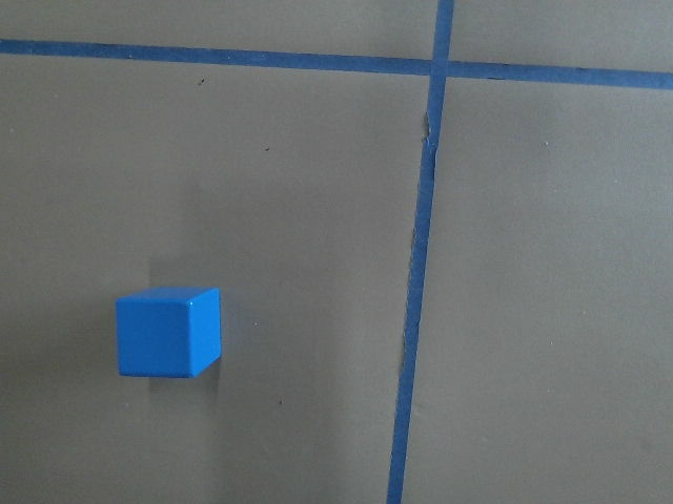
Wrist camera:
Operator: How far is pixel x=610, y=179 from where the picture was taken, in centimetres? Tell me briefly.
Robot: In camera coordinates, pixel x=610, y=179 has a depth of 30.7 centimetres.
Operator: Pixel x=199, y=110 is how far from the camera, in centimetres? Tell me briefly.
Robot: Looking through the camera, pixel x=199, y=110 is about 33.2 centimetres away.
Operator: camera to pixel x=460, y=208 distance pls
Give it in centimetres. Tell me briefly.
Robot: From the lens, pixel x=460, y=208 is about 31.8 centimetres away.
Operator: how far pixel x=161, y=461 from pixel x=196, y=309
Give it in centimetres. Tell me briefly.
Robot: The distance from pixel x=161, y=461 to pixel x=196, y=309 is 14.6 centimetres.
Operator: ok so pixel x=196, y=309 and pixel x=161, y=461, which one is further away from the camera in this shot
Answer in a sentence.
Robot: From the camera's viewpoint, the farther of pixel x=196, y=309 and pixel x=161, y=461 is pixel x=161, y=461.
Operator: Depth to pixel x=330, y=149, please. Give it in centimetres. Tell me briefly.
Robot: Judging by eye, pixel x=330, y=149 is 32.4 centimetres from the camera.
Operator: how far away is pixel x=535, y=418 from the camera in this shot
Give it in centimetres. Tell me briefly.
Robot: From the lens, pixel x=535, y=418 is about 32.4 centimetres away.
